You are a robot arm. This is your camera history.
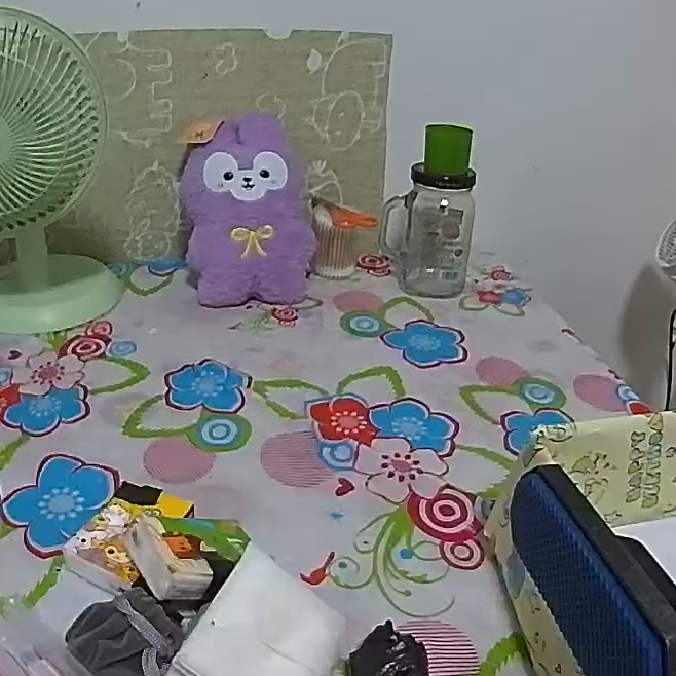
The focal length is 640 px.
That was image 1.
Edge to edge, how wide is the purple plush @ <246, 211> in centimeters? Roughly 13.9 cm.
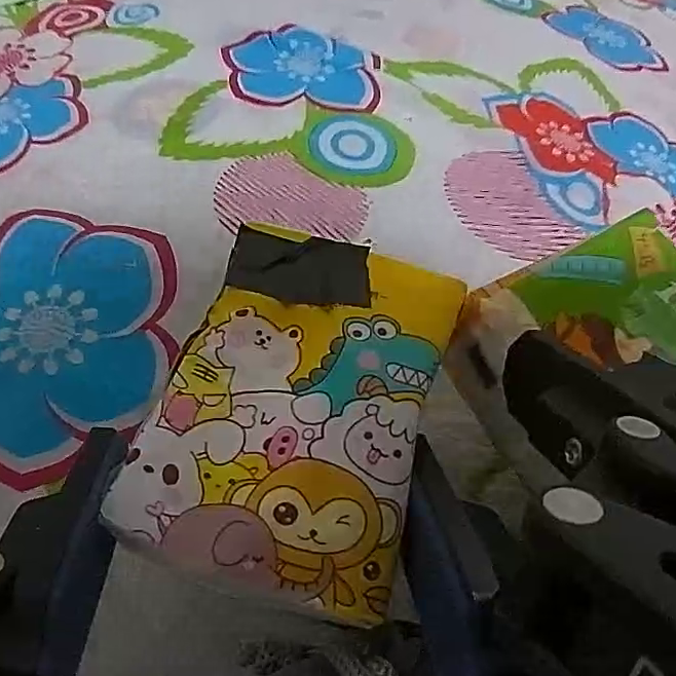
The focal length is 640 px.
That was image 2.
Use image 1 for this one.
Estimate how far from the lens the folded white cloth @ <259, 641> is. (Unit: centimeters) 25.8 cm, roughly.
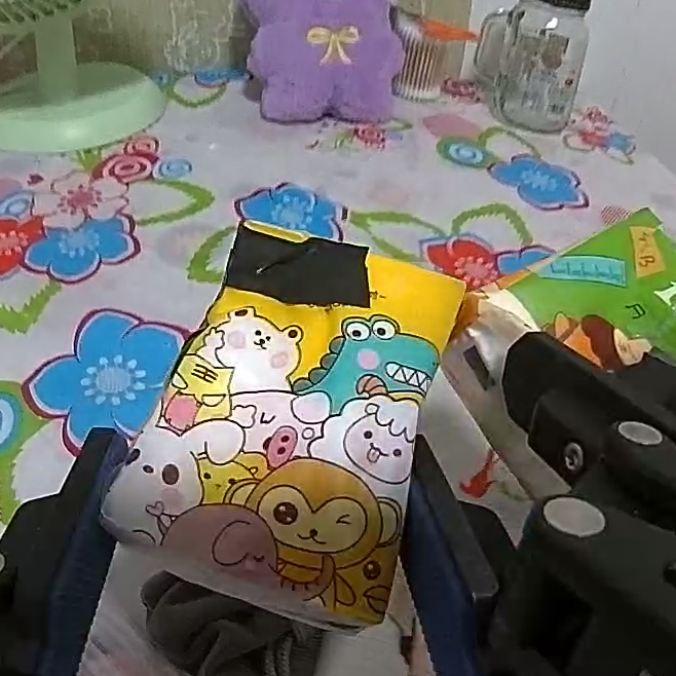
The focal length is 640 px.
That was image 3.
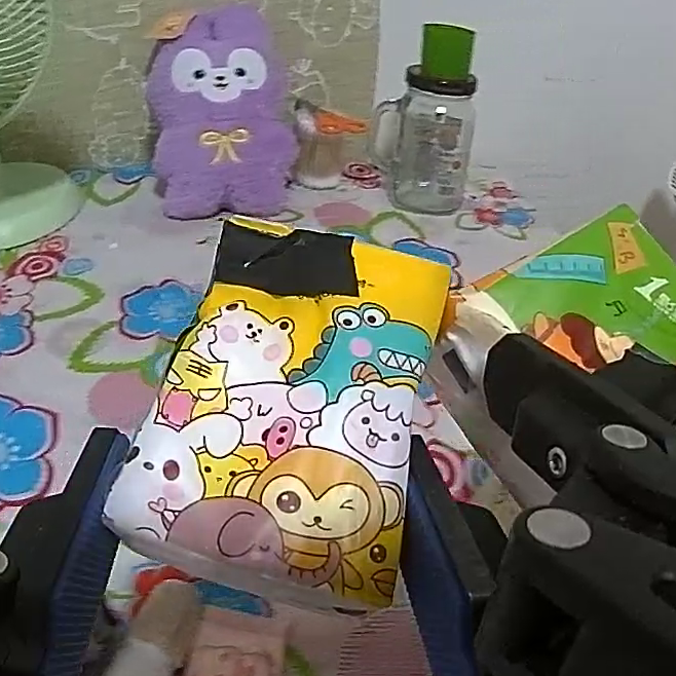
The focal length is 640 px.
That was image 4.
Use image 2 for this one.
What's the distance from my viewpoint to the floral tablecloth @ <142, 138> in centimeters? 24.3 cm, roughly.
